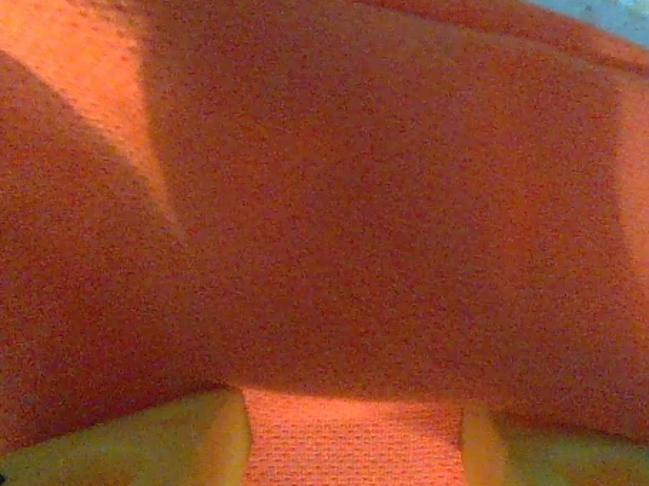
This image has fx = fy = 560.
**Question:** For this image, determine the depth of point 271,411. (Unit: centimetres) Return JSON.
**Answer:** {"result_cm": 8.4}

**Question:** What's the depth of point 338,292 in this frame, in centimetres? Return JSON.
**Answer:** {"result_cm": 7.6}

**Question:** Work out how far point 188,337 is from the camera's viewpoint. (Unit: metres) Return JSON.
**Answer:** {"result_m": 0.079}

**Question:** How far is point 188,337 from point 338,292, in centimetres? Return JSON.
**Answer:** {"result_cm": 2.2}

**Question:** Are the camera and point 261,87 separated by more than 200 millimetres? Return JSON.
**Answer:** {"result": false}

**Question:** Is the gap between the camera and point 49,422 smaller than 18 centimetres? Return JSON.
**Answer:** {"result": true}

